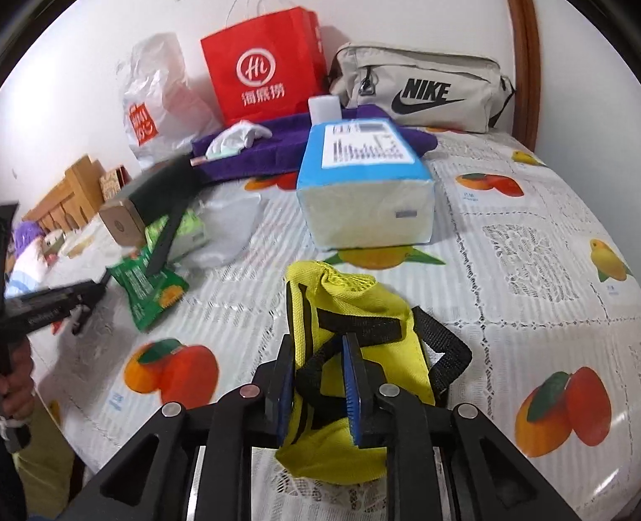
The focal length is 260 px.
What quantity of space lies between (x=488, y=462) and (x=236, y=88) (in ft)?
2.023

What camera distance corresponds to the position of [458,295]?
5.55 inches

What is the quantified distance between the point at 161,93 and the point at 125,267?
422 mm

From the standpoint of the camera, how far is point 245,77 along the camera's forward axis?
41.6 cm

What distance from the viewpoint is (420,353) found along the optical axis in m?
0.110

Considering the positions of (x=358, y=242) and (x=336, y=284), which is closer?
(x=336, y=284)

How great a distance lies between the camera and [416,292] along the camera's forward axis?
14.9cm

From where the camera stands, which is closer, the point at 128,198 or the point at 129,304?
the point at 129,304

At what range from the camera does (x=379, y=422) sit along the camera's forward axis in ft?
0.193

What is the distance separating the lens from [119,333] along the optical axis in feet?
0.521

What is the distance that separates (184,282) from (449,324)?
0.189 meters

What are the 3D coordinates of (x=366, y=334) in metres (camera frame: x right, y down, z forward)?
(0.022, 0.035, 0.119)

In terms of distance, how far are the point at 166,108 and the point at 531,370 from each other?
653mm

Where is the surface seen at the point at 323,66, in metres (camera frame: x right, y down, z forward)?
(0.005, -0.419, 0.440)

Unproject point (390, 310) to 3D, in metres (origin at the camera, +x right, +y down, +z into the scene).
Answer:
(0.036, 0.025, 0.126)

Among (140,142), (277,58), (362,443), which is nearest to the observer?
(362,443)

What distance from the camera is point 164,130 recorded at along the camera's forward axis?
43.4 cm

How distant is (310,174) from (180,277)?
5.13 inches

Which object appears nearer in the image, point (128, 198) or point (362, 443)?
point (362, 443)

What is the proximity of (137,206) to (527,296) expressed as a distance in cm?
35.8

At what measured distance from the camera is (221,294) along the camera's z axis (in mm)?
173

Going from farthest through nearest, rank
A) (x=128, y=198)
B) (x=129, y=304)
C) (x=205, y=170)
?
(x=205, y=170), (x=128, y=198), (x=129, y=304)

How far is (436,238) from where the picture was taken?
18.3 cm
